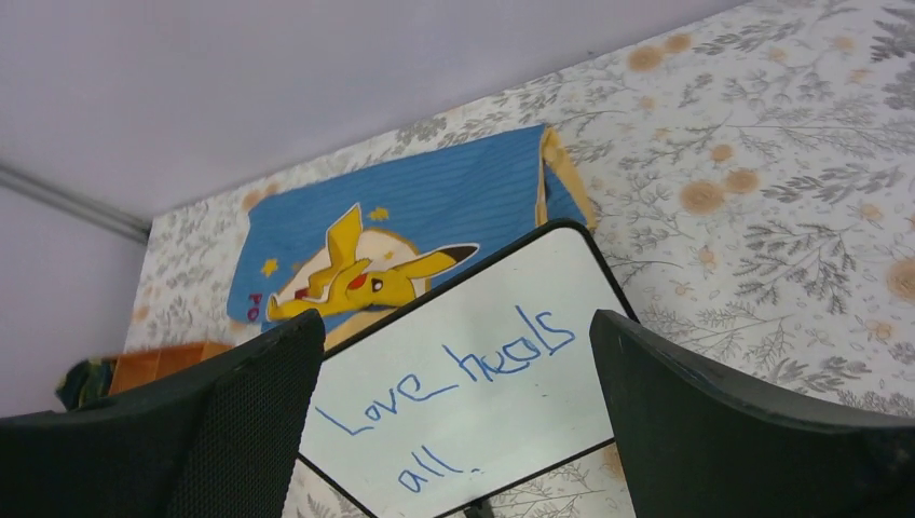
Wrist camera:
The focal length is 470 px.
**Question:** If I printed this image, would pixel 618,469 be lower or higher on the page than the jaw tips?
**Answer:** lower

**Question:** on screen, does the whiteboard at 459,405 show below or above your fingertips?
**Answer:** below

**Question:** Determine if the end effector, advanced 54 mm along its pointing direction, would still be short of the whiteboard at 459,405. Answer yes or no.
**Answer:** yes

